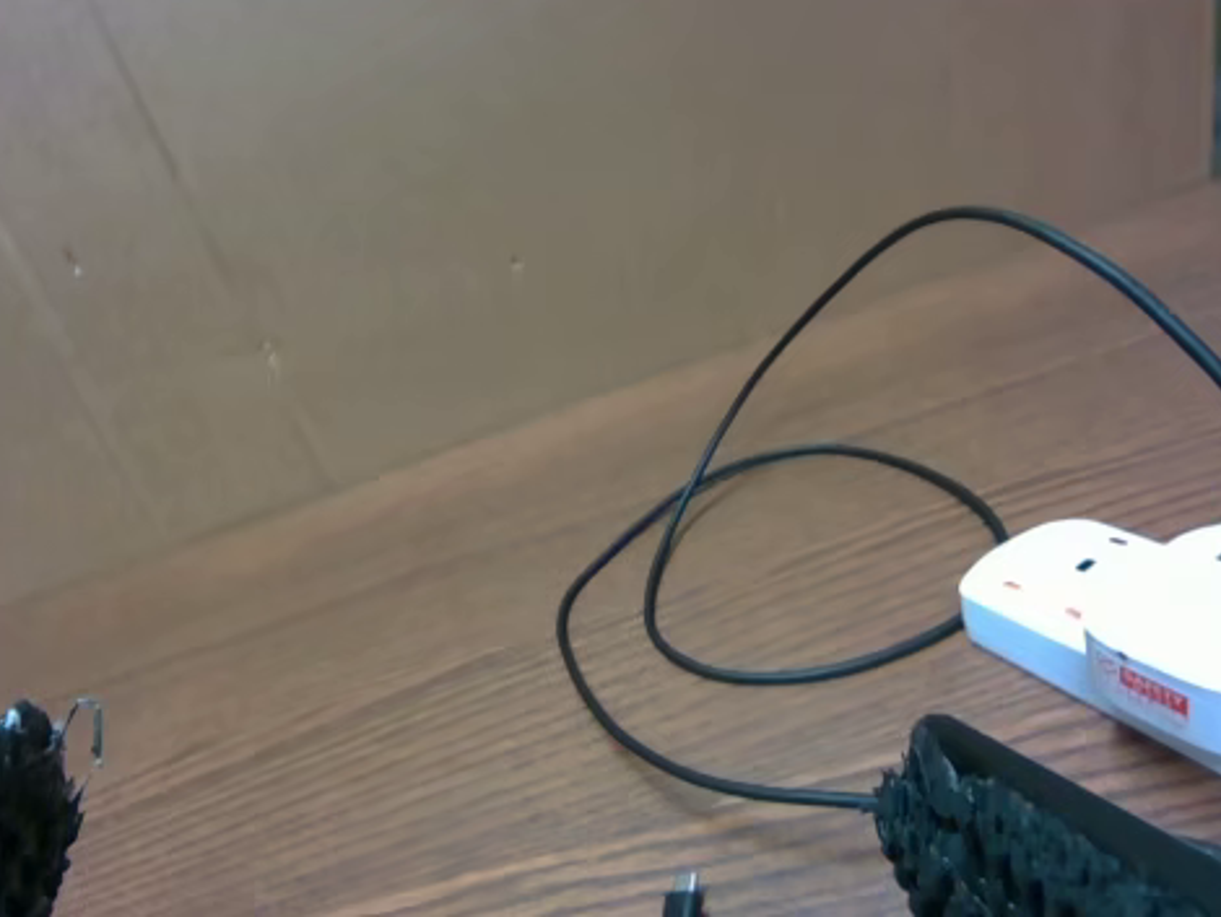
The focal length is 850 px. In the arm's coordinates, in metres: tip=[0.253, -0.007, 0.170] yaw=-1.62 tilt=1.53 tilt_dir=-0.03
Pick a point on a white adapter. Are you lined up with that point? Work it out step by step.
White adapter: pixel (1183, 640)
Where the gripper would land if lowered vertically: below the picture
Offset right in the picture ≈ 0.147 m
Offset up in the picture ≈ 0.110 m
Picture right, in the arm's axes = (cos(yaw), sin(yaw)) = (cos(-1.62), sin(-1.62)) = (-0.049, -0.999)
Picture up, in the arm's axes = (-sin(yaw), cos(yaw)) = (0.999, -0.049)
Move = offset right × picture right + offset up × picture up = 0.147 × (-0.049, -0.999) + 0.110 × (0.999, -0.049) = (0.103, -0.152) m
Goal = tip + move = (0.253, -0.007) + (0.103, -0.152) = (0.356, -0.159) m
Length of the move = √(0.103² + (-0.152)²) = 0.184 m
Lined up (within 0.02 m)? 0.184 ≥ 0.02, so no
